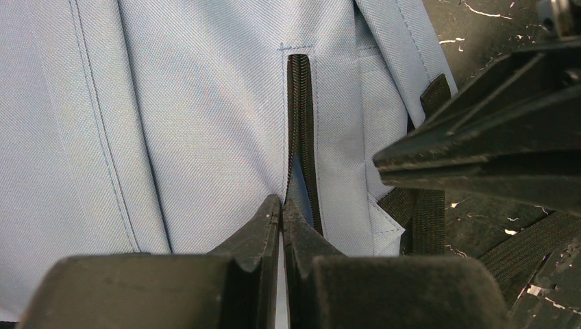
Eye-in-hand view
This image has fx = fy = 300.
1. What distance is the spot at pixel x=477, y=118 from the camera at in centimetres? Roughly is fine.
12
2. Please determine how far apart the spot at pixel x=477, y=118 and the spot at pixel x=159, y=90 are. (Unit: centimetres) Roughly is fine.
15
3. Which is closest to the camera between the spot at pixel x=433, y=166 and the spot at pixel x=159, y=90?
spot at pixel x=433, y=166
